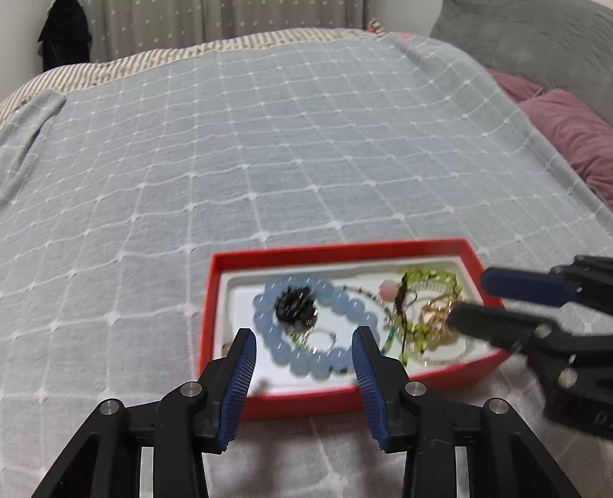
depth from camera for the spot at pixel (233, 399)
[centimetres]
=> 7.8 cm
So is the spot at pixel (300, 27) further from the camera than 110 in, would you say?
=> no
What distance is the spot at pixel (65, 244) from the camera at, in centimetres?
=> 25.2 cm
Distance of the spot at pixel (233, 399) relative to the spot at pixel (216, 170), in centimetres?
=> 32.7 cm
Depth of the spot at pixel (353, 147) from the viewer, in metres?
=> 0.409 m
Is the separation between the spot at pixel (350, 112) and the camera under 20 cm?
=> no
